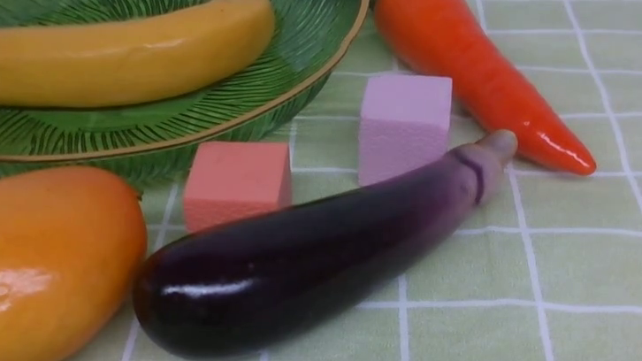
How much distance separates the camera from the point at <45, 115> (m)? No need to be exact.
0.38 m
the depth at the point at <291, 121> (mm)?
374 mm
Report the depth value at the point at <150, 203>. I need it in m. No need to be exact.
0.33 m
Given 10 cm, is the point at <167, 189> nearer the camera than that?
No
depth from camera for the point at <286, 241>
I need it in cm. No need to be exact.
25 cm
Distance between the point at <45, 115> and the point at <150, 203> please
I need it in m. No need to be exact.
0.09 m
